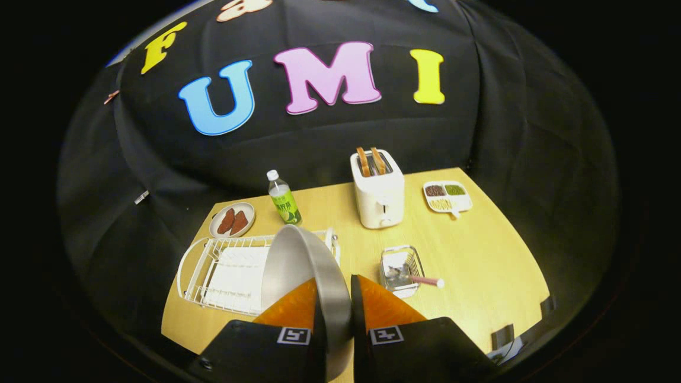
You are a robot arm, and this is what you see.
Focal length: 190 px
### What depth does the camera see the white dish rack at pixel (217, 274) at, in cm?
44.2 cm

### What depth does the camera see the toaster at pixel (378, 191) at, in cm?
45.1 cm

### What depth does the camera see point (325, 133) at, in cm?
70.1 cm

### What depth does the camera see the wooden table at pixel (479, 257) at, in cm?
37.4 cm

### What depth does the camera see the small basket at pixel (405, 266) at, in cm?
38.7 cm

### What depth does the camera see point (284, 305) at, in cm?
9.3 cm

